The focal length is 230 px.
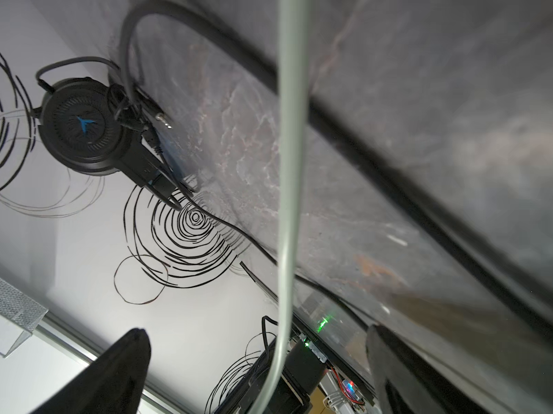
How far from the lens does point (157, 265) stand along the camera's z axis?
55.3 cm

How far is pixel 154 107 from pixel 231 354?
71.5 cm

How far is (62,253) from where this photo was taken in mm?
453

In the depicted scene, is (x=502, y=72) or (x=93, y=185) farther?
(x=93, y=185)

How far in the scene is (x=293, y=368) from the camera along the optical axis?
369mm

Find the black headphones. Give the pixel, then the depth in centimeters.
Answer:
[83,128], 23.4 centimeters

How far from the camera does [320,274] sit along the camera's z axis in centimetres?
14.7

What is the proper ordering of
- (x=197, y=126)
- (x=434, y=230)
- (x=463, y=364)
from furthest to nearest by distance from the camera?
(x=197, y=126)
(x=463, y=364)
(x=434, y=230)

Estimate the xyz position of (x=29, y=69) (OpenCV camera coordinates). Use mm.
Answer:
(-462, -242, 392)

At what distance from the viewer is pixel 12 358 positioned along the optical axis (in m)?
0.43

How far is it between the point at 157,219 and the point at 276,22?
1.880 ft

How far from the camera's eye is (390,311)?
105mm

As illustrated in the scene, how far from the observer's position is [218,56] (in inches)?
2.80

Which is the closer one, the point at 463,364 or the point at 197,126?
the point at 463,364

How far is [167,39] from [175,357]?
0.72 metres

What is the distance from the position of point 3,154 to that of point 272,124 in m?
0.60

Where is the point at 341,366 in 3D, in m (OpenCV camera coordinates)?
(0.096, 0.222, 0.356)

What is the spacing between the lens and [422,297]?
0.08m
